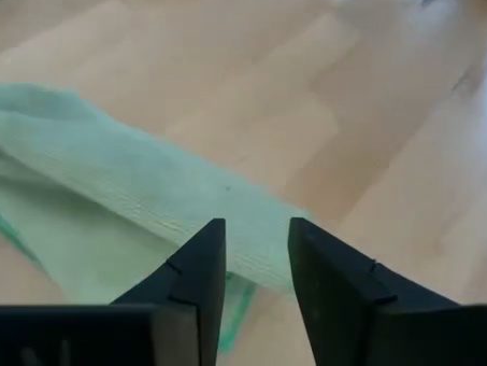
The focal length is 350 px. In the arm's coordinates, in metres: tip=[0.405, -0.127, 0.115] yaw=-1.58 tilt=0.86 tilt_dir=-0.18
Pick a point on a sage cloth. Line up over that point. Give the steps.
Sage cloth: pixel (104, 183)
Going straight down, the gripper lands at: (199, 298)
Error right in the image ≈ -0.059 m
Error up in the image ≈ 0.051 m
Image right, in the arm's axes = (cos(yaw), sin(yaw)) = (cos(-1.58), sin(-1.58)) = (-0.009, -1.000)
Image up, in the arm's axes = (-sin(yaw), cos(yaw)) = (1.000, -0.009)
Move = error right × image right + error up × image up = -0.059 × (-0.009, -1.000) + 0.051 × (1.000, -0.009) = (0.052, 0.059) m
Goal = tip + move = (0.405, -0.127) + (0.052, 0.059) = (0.457, -0.068) m
Length of the move = √(0.052² + 0.059²) = 0.079 m
Lined up to begin with (within 0.02 m)? 0.079 ≥ 0.02, so no
